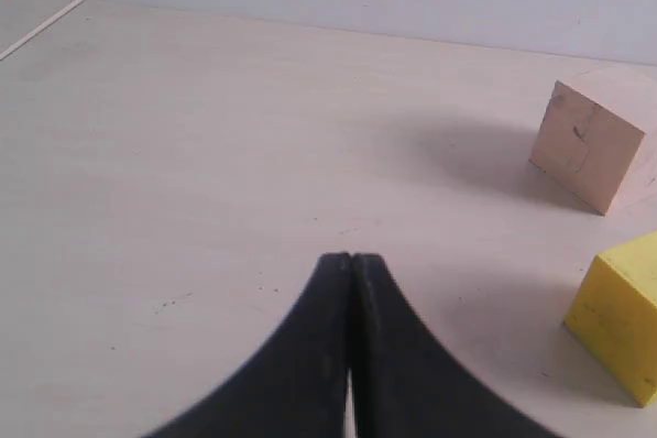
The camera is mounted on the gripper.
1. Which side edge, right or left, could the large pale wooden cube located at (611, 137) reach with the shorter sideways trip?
right
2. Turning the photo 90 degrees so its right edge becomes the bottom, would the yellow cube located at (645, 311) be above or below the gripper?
below
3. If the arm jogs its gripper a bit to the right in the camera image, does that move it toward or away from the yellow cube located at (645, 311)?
toward
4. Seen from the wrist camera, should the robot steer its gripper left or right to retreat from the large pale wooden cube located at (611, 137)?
left
